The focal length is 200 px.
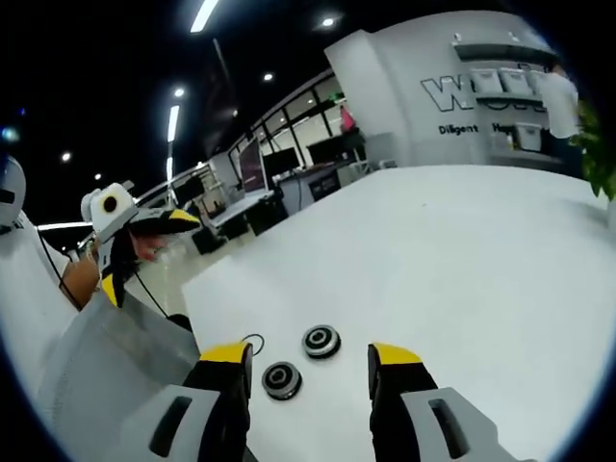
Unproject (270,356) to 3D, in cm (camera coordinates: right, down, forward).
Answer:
(-5.0, 14.0, 22.6)

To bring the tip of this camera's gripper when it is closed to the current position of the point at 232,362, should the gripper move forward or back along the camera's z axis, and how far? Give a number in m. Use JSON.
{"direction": "back", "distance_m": 0.047}

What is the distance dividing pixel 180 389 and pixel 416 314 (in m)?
0.239

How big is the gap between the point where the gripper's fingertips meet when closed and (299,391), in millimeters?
102

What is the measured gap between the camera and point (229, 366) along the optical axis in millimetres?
75

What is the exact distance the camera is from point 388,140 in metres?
2.017

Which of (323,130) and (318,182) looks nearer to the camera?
(318,182)

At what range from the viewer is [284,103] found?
11.041 feet

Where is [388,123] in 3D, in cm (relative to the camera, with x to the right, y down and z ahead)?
(90.2, -140.9, 193.4)

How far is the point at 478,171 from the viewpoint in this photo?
59.1 centimetres

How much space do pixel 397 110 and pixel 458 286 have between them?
7.769ft

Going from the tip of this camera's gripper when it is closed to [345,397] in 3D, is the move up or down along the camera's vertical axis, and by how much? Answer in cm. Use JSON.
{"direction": "down", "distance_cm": 8.3}

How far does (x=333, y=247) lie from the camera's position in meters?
0.435

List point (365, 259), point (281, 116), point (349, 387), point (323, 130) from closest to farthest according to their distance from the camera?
point (349, 387), point (365, 259), point (323, 130), point (281, 116)

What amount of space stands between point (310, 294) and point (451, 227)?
0.307m

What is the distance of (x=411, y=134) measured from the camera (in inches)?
72.71

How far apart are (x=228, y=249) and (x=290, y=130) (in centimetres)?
281.4

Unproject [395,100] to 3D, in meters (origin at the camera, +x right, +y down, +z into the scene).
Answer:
(0.959, -1.640, 1.734)

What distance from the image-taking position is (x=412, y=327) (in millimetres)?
196

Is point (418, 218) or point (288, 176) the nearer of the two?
point (418, 218)

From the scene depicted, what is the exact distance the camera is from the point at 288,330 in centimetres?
26.1

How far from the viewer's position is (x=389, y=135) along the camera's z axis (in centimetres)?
198.7

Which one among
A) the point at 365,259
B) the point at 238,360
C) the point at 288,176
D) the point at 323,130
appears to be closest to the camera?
the point at 238,360

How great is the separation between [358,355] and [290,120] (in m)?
4.554

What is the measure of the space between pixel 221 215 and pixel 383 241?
28.88 inches

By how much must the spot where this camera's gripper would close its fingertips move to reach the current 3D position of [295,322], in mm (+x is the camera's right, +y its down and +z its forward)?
(-24, 47, 145)

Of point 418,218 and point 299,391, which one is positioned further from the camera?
point 418,218
